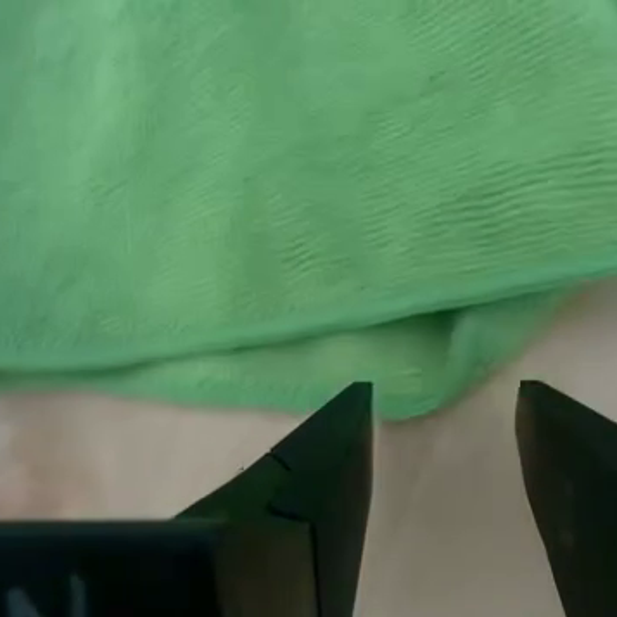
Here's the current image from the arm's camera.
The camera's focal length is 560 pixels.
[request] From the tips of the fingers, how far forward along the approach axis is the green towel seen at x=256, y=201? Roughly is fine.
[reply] 4 cm
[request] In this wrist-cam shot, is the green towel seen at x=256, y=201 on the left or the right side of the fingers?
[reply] Left
